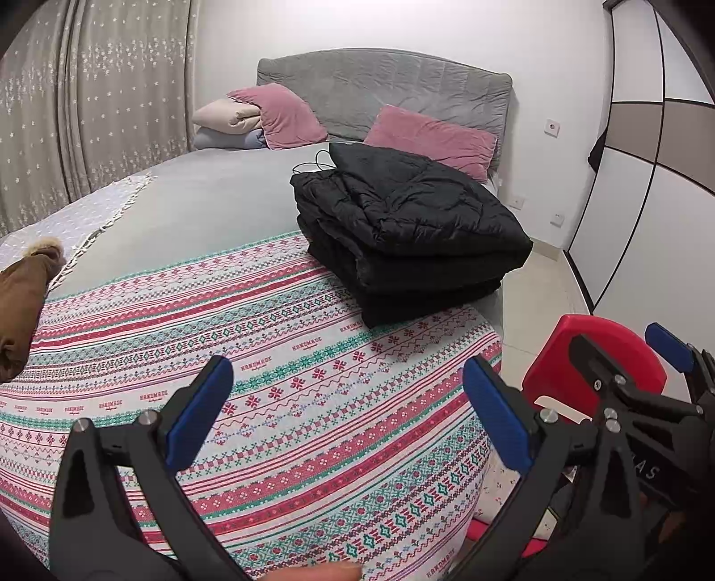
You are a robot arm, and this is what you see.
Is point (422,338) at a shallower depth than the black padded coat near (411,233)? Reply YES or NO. NO.
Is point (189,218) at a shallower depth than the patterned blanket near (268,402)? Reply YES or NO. NO.
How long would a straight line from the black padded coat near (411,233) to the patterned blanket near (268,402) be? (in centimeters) About 23.3 cm.
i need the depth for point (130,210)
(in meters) About 0.671 m.
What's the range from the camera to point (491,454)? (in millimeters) About 229 mm.
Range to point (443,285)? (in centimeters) About 34.0 cm.
